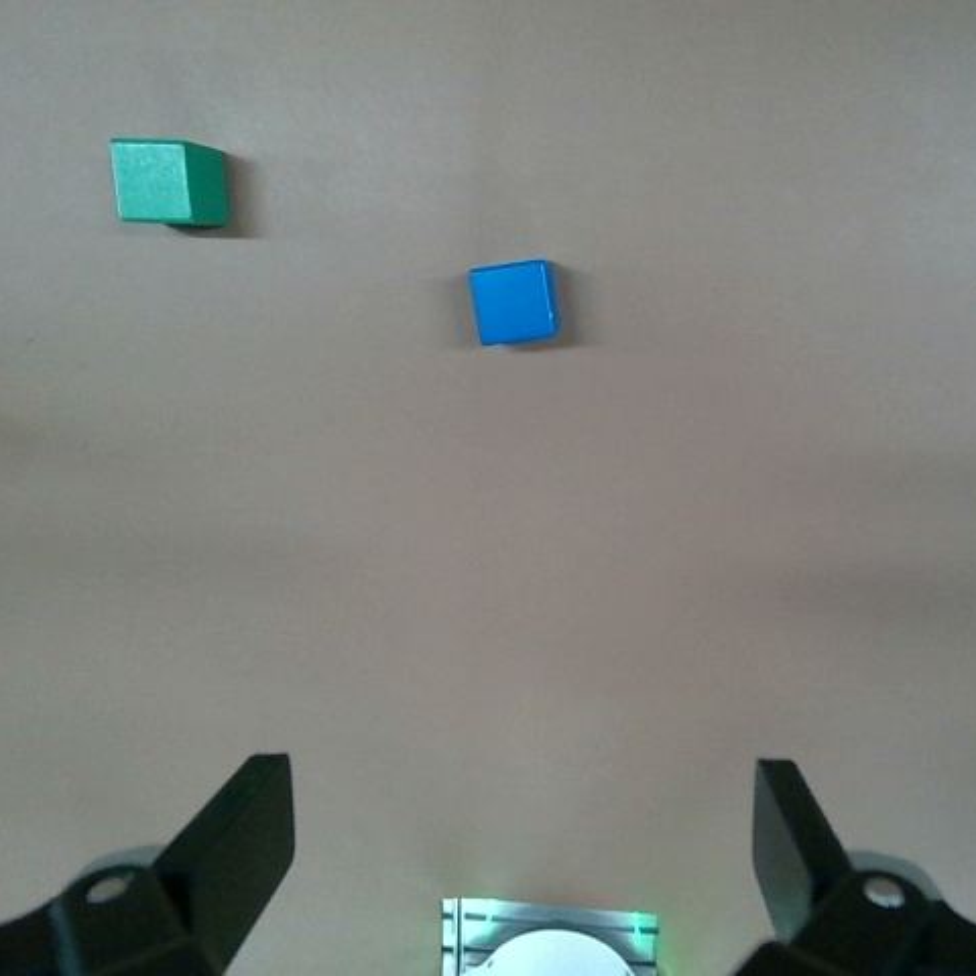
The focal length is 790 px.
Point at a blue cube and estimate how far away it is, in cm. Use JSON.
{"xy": [513, 299], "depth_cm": 51.1}
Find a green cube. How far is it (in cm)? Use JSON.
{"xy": [169, 181], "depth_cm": 49.5}
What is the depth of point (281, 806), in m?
0.146
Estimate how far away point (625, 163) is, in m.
0.527
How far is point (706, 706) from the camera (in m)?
0.636
